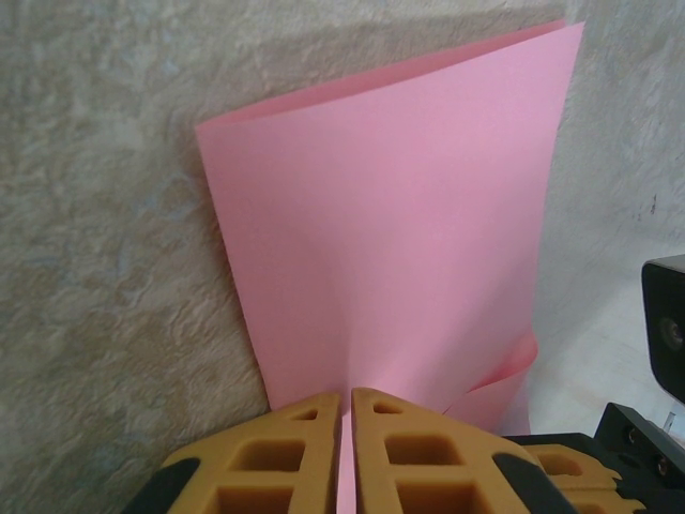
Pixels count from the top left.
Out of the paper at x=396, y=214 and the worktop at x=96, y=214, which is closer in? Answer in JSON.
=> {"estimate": "worktop"}
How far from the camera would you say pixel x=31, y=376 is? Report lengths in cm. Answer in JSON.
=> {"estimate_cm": 5.2}
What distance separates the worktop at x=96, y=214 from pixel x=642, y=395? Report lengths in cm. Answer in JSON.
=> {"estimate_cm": 44.7}
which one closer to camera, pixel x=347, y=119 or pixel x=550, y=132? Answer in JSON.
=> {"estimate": "pixel x=347, y=119"}
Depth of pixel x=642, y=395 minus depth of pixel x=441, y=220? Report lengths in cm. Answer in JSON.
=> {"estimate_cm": 26.7}
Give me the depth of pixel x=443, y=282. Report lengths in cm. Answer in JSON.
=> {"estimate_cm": 10.3}
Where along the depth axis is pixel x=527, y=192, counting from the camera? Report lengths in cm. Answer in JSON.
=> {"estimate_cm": 11.4}
